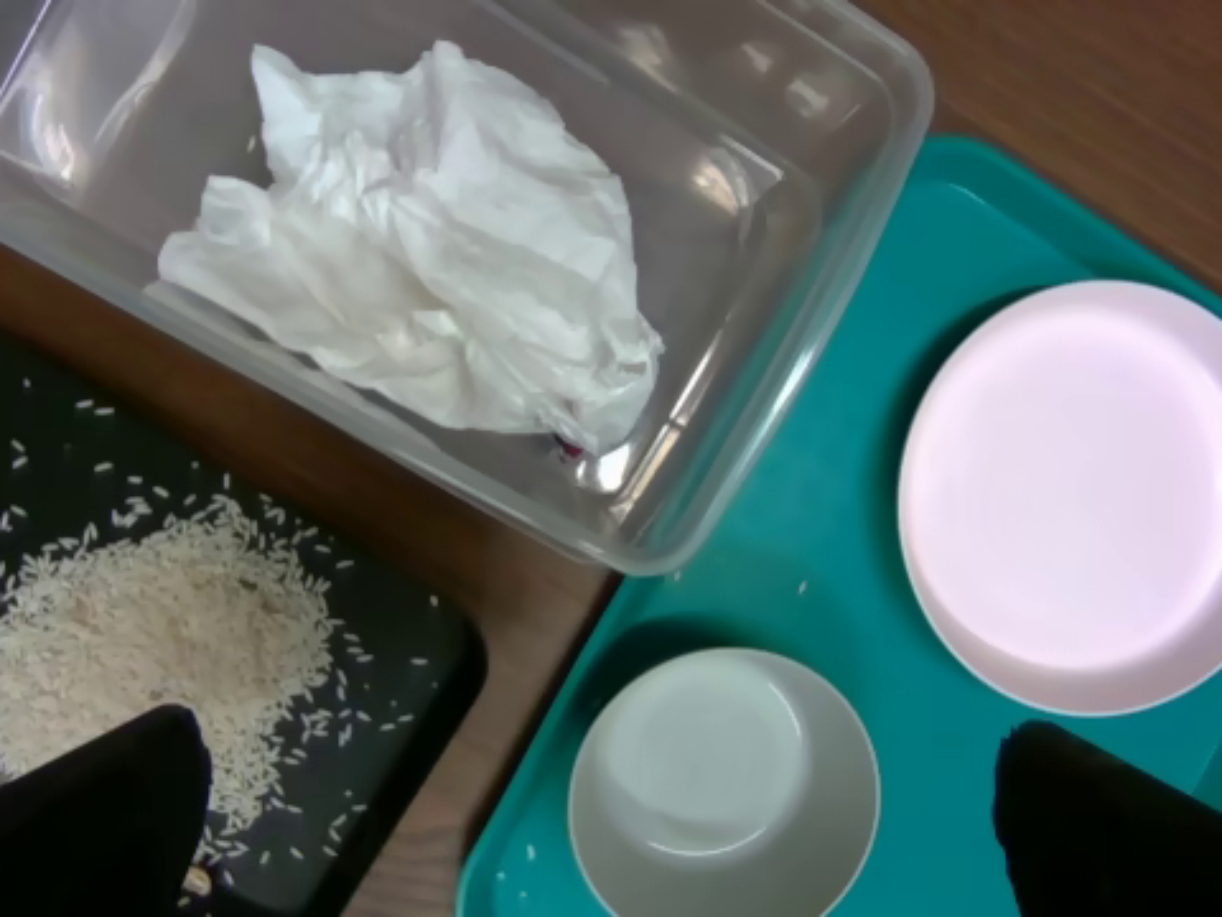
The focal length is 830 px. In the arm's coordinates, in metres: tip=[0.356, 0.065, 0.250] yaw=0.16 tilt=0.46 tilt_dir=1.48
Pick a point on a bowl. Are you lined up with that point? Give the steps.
Bowl: pixel (724, 785)
Spot straight below the gripper: (529, 532)
Gap right in the image ≈ 0.085 m
Gap up in the image ≈ -0.110 m
Image right, in the arm's axes = (cos(yaw), sin(yaw)) = (cos(0.16), sin(0.16)) = (0.987, 0.159)
Image up, in the arm's axes = (-sin(yaw), cos(yaw)) = (-0.159, 0.987)
Move = gap right · image right + gap up · image up = 0.085 · (0.987, 0.159) + (-0.110) · (-0.159, 0.987) = (0.101, -0.095) m
Target = tip + move = (0.356, 0.065) + (0.101, -0.095) = (0.457, -0.030) m
Distance to move = √(0.101² + (-0.095)²) = 0.139 m
Lined up (within 0.02 m)? 0.139 ≥ 0.02, so no
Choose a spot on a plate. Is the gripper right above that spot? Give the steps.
Plate: pixel (1098, 480)
Spot straight below the gripper: (529, 532)
Gap right in the image ≈ 0.257 m
Gap up in the image ≈ 0.023 m
Image right, in the arm's axes = (cos(yaw), sin(yaw)) = (cos(0.16), sin(0.16)) = (0.987, 0.159)
Image up, in the arm's axes = (-sin(yaw), cos(yaw)) = (-0.159, 0.987)
Move = gap right · image right + gap up · image up = 0.257 · (0.987, 0.159) + 0.023 · (-0.159, 0.987) = (0.250, 0.064) m
Target = tip + move = (0.356, 0.065) + (0.250, 0.064) = (0.606, 0.129) m
Distance to move = √(0.250² + 0.064²) = 0.258 m
Lined up (within 0.02 m)? 0.258 ≥ 0.02, so no
